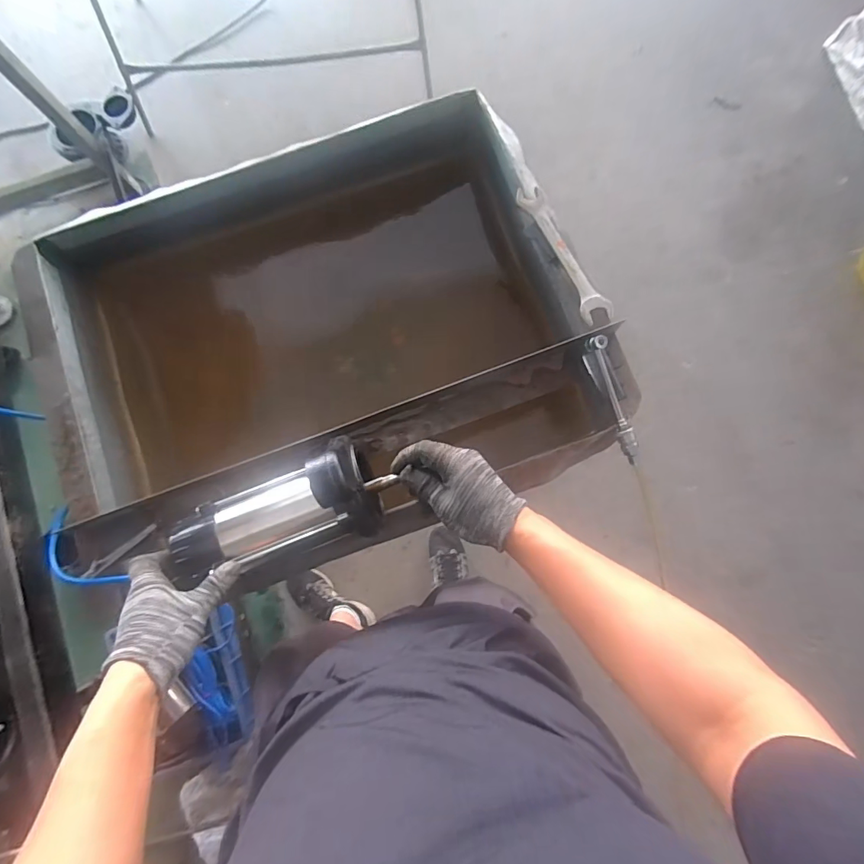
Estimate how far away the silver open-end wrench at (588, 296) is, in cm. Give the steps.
Opposite edges: (520, 189), (599, 327)
Real span across the line of sight ≈ 22.0 cm
Span in the image = sqrt((599 - 520)^2 + (327 - 189)^2) = 159 px
Focal length ≈ 450 px
Depth = focal length * real span / span in the image = 450 * 22.0 / 159 = 62.3 cm
